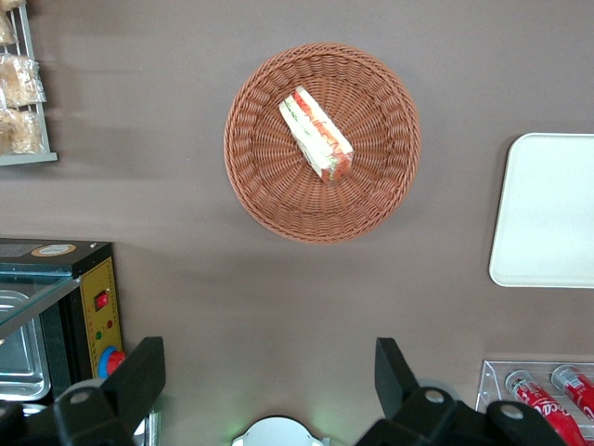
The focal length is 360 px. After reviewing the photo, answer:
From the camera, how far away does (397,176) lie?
55.9cm

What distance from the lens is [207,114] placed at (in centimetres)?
57.8

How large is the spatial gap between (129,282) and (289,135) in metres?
0.39

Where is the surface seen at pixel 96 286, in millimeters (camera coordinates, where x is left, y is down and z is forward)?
(331, 95, 582)

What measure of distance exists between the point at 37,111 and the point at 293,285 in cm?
50.3

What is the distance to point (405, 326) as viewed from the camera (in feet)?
2.19

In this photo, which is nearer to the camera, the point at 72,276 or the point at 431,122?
the point at 72,276

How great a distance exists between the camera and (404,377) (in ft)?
0.38

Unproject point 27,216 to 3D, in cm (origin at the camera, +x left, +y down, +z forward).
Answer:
(47.6, -2.1, 62.6)

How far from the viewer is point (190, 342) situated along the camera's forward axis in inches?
26.97

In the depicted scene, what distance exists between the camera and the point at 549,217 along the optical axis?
61.0 cm

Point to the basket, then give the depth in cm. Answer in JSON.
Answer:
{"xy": [270, 177], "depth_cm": 59.2}

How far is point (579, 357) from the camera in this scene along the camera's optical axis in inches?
26.73

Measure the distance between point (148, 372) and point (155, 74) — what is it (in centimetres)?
54.9

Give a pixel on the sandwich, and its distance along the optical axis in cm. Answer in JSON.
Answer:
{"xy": [316, 135], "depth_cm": 49.3}

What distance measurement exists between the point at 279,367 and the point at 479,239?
0.44m

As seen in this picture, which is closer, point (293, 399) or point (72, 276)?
point (72, 276)

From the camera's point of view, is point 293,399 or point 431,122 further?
point 293,399

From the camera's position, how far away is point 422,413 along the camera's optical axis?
3.82 inches
